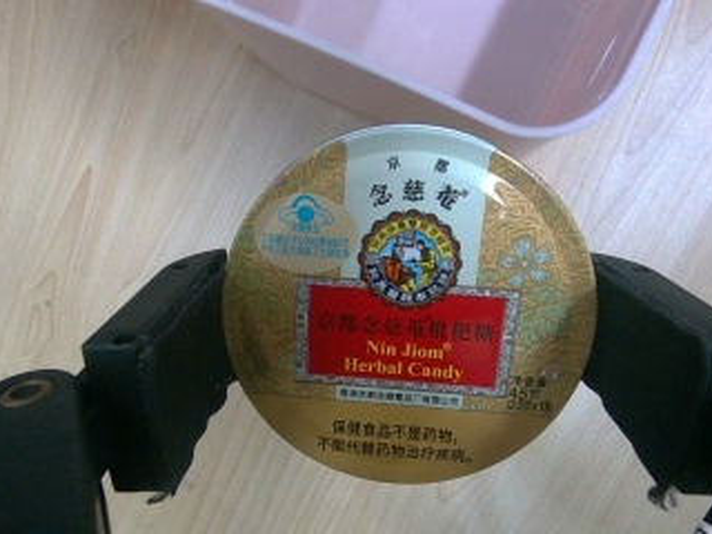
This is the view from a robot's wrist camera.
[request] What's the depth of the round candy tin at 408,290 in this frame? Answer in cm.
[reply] 8.4 cm
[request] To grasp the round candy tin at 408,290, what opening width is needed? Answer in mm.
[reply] 66 mm
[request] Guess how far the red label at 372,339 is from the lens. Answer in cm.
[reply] 8.7 cm
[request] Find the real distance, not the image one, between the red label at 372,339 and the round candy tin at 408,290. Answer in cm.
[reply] 1.1 cm
